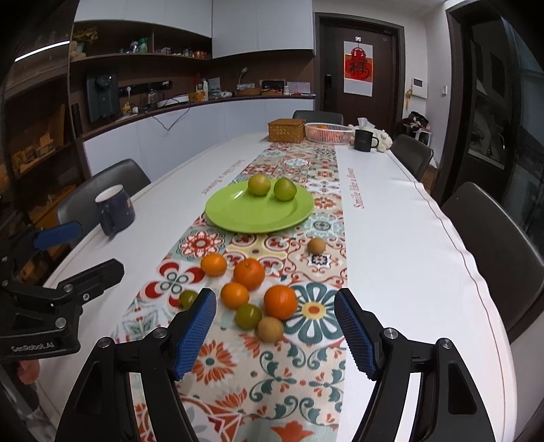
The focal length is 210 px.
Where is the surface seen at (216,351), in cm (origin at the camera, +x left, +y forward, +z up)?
(6.5, 19.9, -12.8)

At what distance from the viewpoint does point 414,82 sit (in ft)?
4.620

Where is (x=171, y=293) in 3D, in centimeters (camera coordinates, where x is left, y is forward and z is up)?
(14.6, 26.1, -8.4)

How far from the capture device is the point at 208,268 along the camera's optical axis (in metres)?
0.274

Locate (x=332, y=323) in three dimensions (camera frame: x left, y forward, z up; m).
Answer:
(-0.068, 0.226, -0.106)

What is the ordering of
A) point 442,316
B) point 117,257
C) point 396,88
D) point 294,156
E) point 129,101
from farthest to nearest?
point 396,88 → point 129,101 → point 294,156 → point 117,257 → point 442,316

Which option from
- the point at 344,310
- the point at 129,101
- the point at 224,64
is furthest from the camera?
the point at 224,64

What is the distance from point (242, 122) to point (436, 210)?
1.987m

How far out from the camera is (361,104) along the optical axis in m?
1.909

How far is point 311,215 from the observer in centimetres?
41.4

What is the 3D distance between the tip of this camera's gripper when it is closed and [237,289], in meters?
0.120

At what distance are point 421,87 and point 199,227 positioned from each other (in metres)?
2.522

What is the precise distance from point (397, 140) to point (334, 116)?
58.1cm

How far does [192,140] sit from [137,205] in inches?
47.50

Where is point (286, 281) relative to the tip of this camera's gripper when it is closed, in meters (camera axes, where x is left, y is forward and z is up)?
(-0.014, 0.151, -0.028)

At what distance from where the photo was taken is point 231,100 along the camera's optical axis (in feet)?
5.851

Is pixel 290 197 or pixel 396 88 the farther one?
pixel 396 88

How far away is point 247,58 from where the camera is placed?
1672mm

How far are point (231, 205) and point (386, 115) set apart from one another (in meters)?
2.399

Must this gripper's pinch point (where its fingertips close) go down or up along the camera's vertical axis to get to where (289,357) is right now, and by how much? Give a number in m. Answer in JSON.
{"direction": "down", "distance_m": 0.093}

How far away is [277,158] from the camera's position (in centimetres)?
72.4

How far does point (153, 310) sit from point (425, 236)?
0.501 meters

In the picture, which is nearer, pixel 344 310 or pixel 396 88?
pixel 344 310

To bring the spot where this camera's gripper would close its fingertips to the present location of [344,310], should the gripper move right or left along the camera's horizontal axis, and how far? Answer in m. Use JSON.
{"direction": "right", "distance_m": 0.035}

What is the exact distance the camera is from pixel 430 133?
148.8 cm

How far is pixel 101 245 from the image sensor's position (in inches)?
13.59
